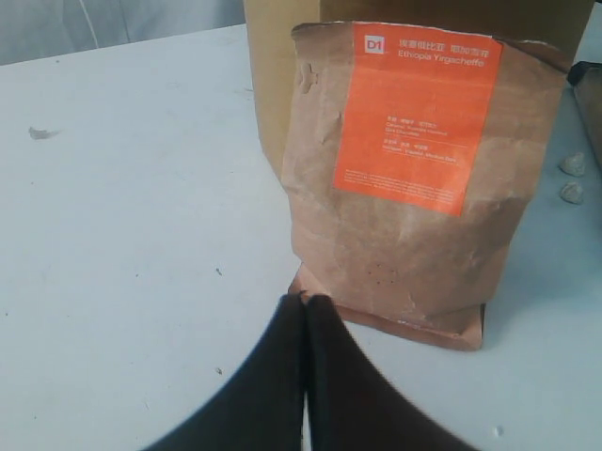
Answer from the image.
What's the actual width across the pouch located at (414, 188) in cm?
about 13.5 cm
